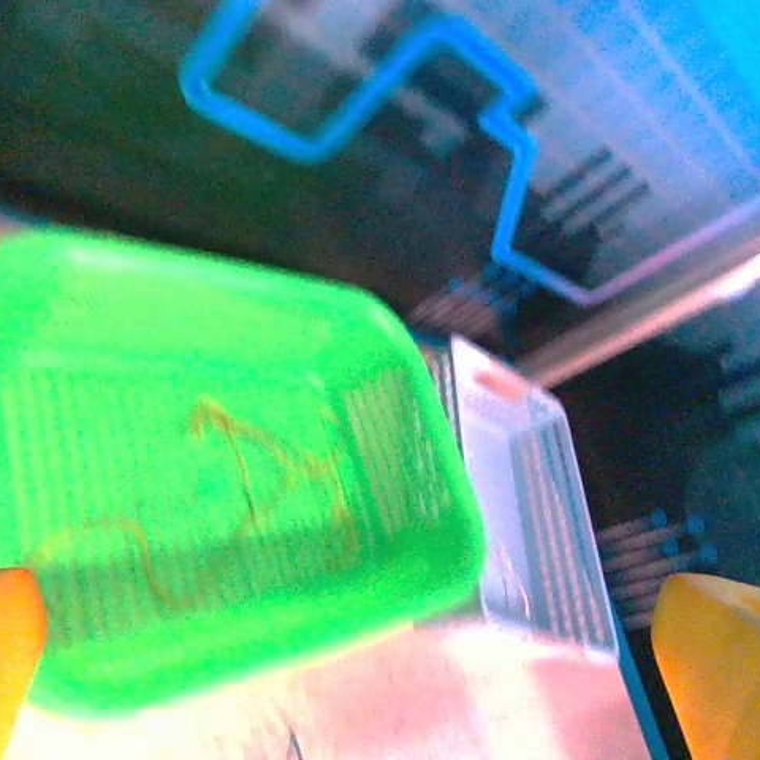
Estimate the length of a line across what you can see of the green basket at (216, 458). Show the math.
Physical size ≈ 26.5 cm
Opposite edges: (134, 241), (265, 664)
Size in pixels = √((265 - 134)² + (664 - 241)²) = 443 px
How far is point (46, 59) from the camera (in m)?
0.376
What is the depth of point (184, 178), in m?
0.483
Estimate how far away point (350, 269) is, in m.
0.640
